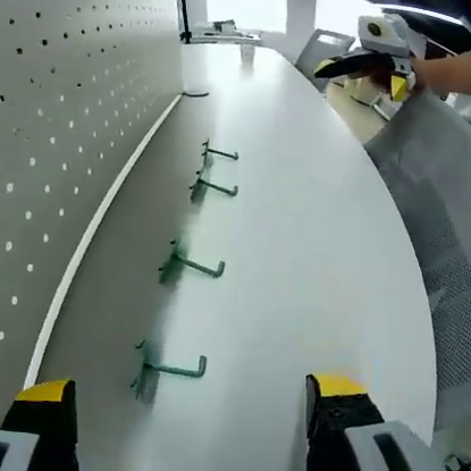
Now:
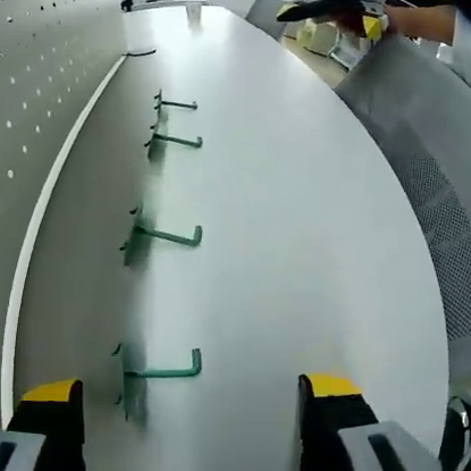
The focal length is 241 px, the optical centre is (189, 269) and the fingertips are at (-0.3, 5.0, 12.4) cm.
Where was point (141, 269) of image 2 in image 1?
[171, 288]
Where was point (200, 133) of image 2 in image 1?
[237, 182]
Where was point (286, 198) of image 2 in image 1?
[301, 246]
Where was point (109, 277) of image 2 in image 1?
[145, 289]
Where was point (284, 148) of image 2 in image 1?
[307, 202]
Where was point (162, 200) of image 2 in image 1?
[197, 236]
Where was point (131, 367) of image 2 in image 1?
[149, 361]
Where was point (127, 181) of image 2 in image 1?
[171, 215]
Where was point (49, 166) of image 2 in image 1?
[97, 205]
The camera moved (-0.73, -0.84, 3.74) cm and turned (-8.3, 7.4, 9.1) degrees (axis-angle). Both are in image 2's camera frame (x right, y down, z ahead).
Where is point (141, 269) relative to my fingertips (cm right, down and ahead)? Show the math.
Match in image 1: (171, 288)
Lens distortion: small
With the camera's turn undone = (171, 288) rotated by (8.3, -7.4, -9.1) degrees = (140, 258)
Disparity in y = 258 - 269 = -11 px
Pixels from centre = 258 - 269 = -11 px
Depth = (focal length · move down - pixels from centre · move ahead) / disparity = (241 · (-0.84) - (-11) · 3.74) / (-11) = (-202.44 - (-41.14)) / (-11) = -161.3 / (-11) = 14.7 cm
Right of the camera = (x - centre x) · depth / focal length = (141 - 189) · 14.7 / 241 = -2.9 cm
Down from the camera = (y - centre y) · depth / focal length = (269 - 269) · 14.7 / 241 = 0.0 cm
Offset = (right, down, depth) - fingertips = (-2.9, 0.0, 14.7) - (-0.3, 5.0, 12.4) = (-2.6, -5.0, 2.3) cm
Is that point where the fingertips would close? no
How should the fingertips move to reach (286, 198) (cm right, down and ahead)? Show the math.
Match in image 1: (301, 246)
Lens distortion: large, but it mostly cancels out here
With the camera's turn undone = (301, 246) rotated by (8.3, -7.4, -9.1) degrees = (260, 197)
Disparity in x = 260 - 286 = -26 px
Pixels from centre = 260 - 189 = 71 px
Depth = (focal length · move right - pixels from centre · move ahead) / disparity = (241 · (-0.73) - 71 · 3.74) / (-26) = (-175.93 - 265.54) / (-26) = -441.47 / (-26) = 17.0 cm
Right of the camera ≈ 7.6 cm
Down from the camera ≈ -5.5 cm
Offset = (right, down, depth) - fingertips = (7.6, -5.5, 17.0) - (-0.3, 5.0, 12.4) = (7.9, -10.5, 4.6) cm
Is that point where the fingertips would close? no
